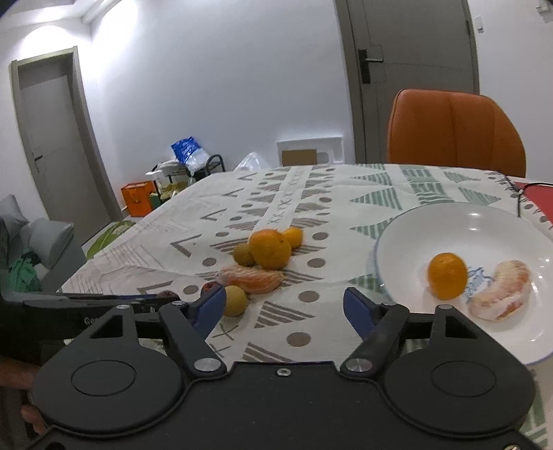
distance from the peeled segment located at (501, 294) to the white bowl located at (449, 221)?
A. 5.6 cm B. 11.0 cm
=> B
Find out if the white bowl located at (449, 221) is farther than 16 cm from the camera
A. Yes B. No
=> A
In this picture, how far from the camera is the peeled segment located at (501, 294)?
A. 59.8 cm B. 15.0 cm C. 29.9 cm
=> B
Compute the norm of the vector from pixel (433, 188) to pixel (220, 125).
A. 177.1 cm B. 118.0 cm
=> A
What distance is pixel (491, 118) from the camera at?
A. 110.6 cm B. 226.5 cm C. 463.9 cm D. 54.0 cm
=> D
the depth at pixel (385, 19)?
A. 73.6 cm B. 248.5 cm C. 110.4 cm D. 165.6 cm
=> C
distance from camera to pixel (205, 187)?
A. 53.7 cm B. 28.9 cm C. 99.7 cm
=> A
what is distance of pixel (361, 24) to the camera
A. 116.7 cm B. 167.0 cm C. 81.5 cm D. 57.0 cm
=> A
